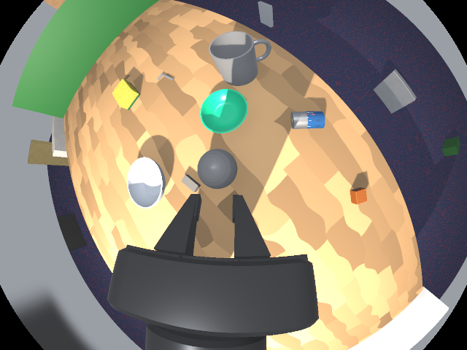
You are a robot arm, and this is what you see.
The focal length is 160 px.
**If the gripper were to line up with the bowl at (146, 182), would it shift left or right?**
My answer: left.

**If the gripper were to line up with the hex key at (165, 76), would it shift left or right?**
My answer: left.

**If the gripper were to line up with the block at (190, 183), would it shift left or right?**
My answer: left.

